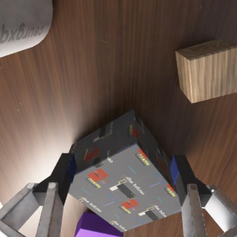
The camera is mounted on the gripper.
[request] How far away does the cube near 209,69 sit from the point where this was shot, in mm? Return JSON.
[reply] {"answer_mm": 125}
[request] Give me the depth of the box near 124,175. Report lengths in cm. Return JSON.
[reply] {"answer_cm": 15.6}
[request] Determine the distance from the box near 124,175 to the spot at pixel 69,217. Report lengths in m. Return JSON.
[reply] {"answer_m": 0.212}
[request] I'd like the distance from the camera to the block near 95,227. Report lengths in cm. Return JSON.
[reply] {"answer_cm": 27.9}
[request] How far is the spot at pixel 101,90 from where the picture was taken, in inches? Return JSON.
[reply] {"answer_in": 7.0}
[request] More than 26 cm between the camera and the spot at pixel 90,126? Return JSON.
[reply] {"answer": false}
